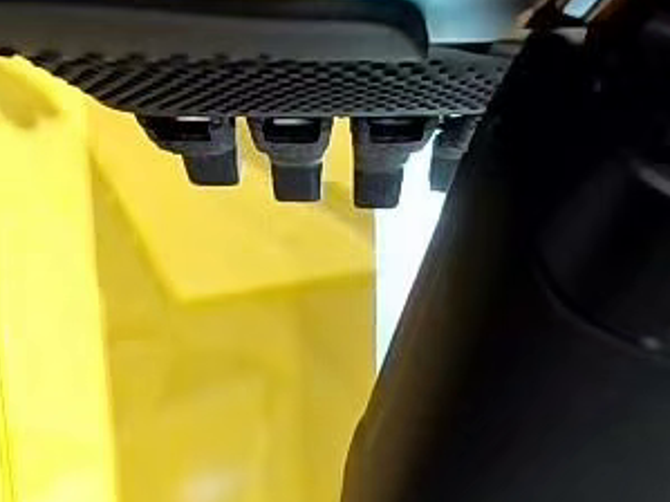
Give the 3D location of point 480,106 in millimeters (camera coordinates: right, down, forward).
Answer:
(20, -20, 92)

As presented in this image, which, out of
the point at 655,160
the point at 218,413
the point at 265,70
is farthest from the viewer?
the point at 218,413

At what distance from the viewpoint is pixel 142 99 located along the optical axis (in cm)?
9.5

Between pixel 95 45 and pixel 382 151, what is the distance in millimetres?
73

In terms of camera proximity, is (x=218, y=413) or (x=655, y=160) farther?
(x=218, y=413)

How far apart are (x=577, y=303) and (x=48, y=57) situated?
6.2 centimetres

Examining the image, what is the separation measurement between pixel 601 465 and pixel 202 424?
530 mm

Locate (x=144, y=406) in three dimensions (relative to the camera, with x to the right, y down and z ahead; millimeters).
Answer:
(-145, 119, 522)

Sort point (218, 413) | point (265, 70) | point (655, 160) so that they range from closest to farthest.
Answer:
1. point (655, 160)
2. point (265, 70)
3. point (218, 413)

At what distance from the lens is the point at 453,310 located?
2.75 inches

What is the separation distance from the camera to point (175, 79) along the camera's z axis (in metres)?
0.09

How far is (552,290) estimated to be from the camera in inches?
2.40

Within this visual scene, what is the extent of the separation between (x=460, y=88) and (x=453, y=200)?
0.89 inches

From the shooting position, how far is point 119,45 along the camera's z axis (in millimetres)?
74

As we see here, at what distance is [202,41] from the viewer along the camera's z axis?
0.07 metres

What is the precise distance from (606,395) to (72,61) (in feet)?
0.22

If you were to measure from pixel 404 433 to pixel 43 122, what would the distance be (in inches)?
17.27

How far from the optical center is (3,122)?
43.6cm

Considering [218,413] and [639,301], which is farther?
[218,413]

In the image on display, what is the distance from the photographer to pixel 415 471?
0.256ft

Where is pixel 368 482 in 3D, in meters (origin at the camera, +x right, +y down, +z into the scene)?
(0.004, 0.029, 0.086)

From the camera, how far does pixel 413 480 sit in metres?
0.08
